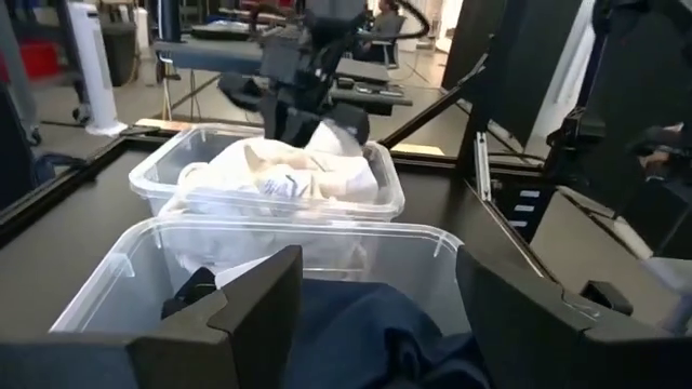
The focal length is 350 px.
the spot at (50, 237) camera depth (cm)	44.3
measured depth of the spot at (5, 201) (cm)	152.9
the spot at (190, 145) observed depth (cm)	42.6
depth to the spot at (571, 164) (cm)	82.7
nearest to cam (the spot at (201, 317)|the spot at (366, 310))	spot at (201, 317)
viewer distance to the spot at (256, 243) (cm)	27.8
the spot at (50, 237) distance from the spot at (571, 164) (cm)	99.8
